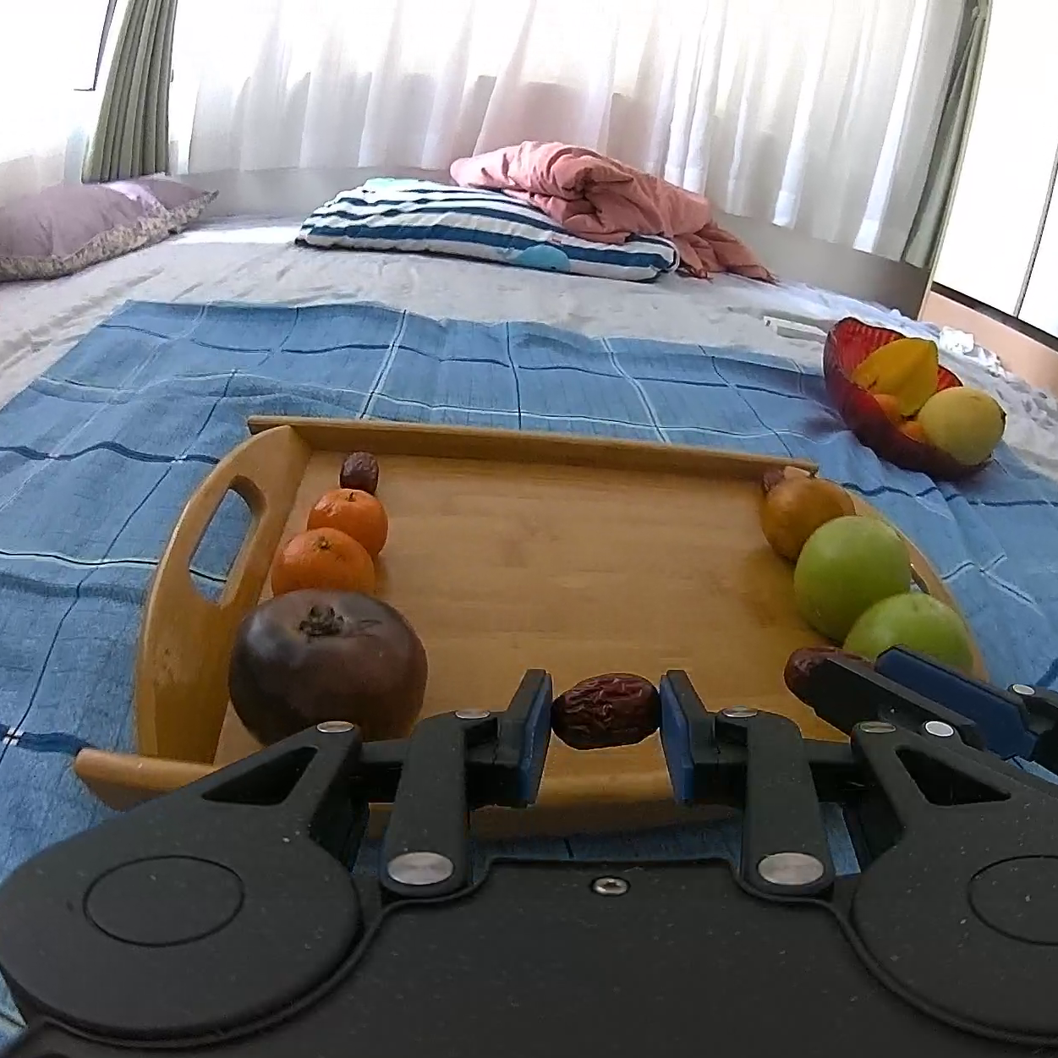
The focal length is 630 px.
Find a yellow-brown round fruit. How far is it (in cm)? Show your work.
Position in the image: (802, 512)
Opposite edges: (764, 537), (834, 483)
Apparent size = √((834 - 764)² + (537 - 483)²) = 88 px
True size ≈ 4.8 cm
Distance from the camera = focal length × true size / apparent size = 630 × 4.8 / 88 = 34.4 cm
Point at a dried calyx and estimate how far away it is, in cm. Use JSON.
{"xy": [320, 619], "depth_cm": 17.5}
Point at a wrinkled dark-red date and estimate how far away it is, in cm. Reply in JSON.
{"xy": [605, 710], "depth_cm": 13.9}
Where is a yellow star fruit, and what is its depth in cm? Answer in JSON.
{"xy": [905, 368], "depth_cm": 57.3}
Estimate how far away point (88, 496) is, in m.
0.263
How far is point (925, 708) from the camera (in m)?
0.136
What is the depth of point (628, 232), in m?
1.068
